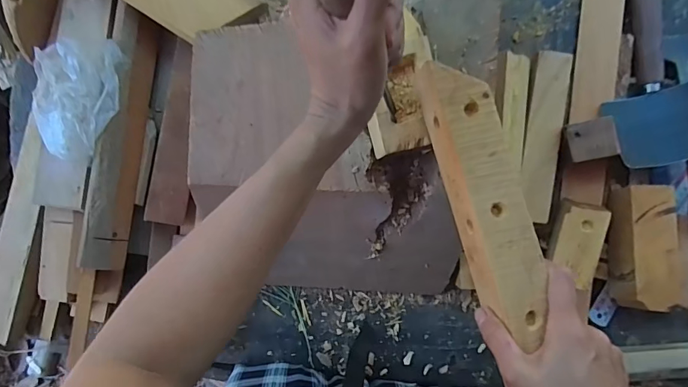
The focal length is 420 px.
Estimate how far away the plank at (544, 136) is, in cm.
54.8
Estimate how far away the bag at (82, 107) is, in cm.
52.9
